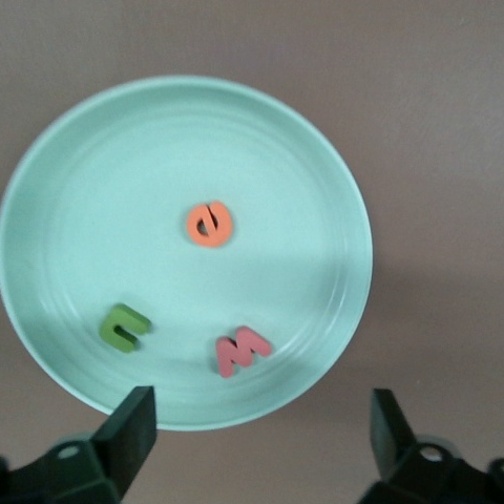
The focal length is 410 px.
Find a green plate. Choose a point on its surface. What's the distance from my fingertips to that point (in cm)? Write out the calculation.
Where the fingertips would meet: pixel (266, 401), depth ≈ 16.4 cm
Green plate: pixel (100, 196), depth ≈ 22.2 cm
Ahead = object depth - fingertip depth = 22.2 - 16.4 = 5.8 cm
Right of the fingertips ≈ -9.5 cm
Down from the fingertips ≈ -9.1 cm
Straight-line distance = √(ahead² + right² + down²) = √(5.8² + (-9.5)² + (-9.1)²) = 14.4 cm
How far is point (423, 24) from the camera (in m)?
0.234
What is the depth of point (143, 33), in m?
0.213
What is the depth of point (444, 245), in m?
0.269
